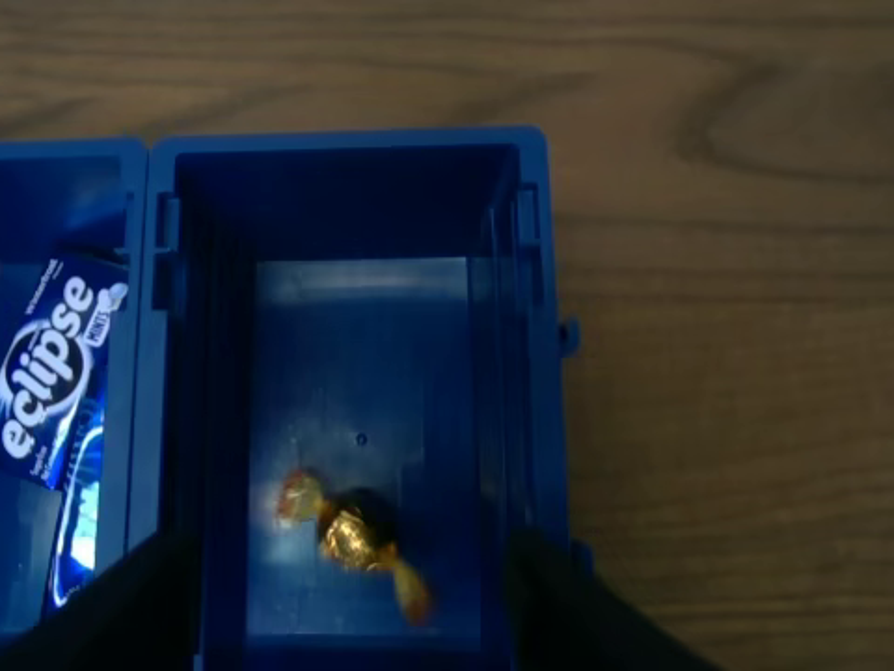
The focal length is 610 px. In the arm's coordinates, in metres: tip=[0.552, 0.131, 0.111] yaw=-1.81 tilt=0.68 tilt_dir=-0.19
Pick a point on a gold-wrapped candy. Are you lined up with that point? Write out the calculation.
Gold-wrapped candy: at (362, 528)
Going straight down, the gripper lands at: (373, 490)
Offset right in the picture ≈ -0.003 m
Offset up in the picture ≈ -0.012 m
Picture right, in the arm's axes = (cos(yaw), sin(yaw)) = (cos(-1.81), sin(-1.81)) = (-0.237, -0.972)
Picture up, in the arm's axes = (-sin(yaw), cos(yaw)) = (0.972, -0.237)
Move = offset right × picture right + offset up × picture up = -0.003 × (-0.237, -0.972) + (-0.012) × (0.972, -0.237) = (-0.011, 0.006) m
Target = tip + move = (0.552, 0.131) + (-0.011, 0.006) = (0.541, 0.137) m
Distance to move = √((-0.011)² + 0.006²) = 0.013 m
Lined up (within 0.02 m)? 0.013 < 0.02, so yes
